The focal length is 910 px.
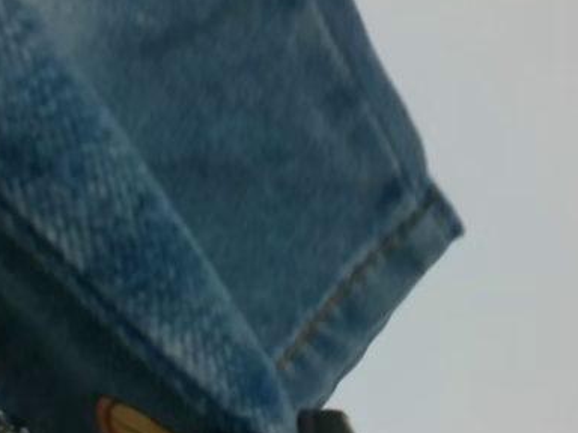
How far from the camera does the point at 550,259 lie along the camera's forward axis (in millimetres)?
301

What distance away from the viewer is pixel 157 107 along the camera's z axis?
0.202 metres

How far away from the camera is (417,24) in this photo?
24.9 cm

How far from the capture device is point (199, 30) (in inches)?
8.04

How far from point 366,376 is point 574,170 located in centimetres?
10.3

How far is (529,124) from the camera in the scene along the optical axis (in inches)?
11.18

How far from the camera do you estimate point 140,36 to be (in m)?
0.196

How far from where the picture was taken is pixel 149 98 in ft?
0.657

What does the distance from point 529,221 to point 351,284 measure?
0.251 feet

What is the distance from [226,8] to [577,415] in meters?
0.199

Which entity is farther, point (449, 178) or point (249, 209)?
point (449, 178)

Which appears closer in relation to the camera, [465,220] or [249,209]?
[249,209]

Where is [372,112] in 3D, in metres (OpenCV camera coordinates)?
(0.022, -0.027, 0.240)

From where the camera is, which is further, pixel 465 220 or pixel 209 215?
pixel 465 220

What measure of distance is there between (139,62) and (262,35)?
3.3 centimetres

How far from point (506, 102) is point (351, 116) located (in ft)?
0.208

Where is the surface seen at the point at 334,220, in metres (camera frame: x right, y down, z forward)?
(0.012, 0.001, 0.238)

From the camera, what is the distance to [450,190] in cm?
26.6

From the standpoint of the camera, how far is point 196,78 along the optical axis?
0.677 ft

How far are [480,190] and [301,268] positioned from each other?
71 mm

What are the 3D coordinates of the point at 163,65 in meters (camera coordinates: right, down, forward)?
(-0.027, -0.033, 0.201)
